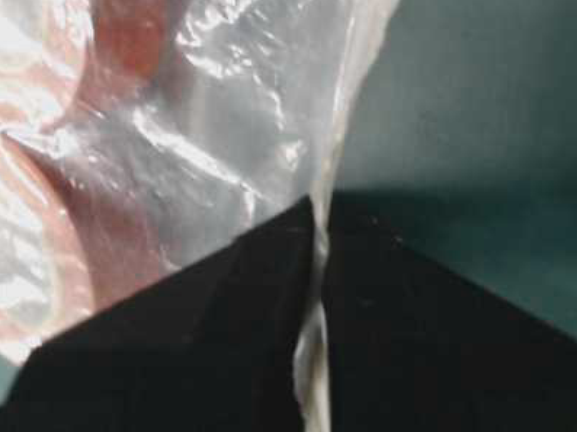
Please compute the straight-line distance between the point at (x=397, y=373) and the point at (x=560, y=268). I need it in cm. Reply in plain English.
As the crow flies, the point at (x=397, y=373) to the point at (x=560, y=268) is 6.6 centimeters.

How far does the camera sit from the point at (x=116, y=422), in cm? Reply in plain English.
The point at (x=116, y=422) has a depth from the camera of 8.1 centimeters.

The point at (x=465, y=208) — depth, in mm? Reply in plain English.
Looking through the camera, the point at (x=465, y=208) is about 150 millimeters away.

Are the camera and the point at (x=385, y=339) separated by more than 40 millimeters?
Yes

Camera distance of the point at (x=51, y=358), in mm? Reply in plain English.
The point at (x=51, y=358) appears at a camera distance of 90 millimeters.

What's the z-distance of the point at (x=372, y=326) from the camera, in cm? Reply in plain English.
The z-distance from the camera to the point at (x=372, y=326) is 9.7 centimeters.

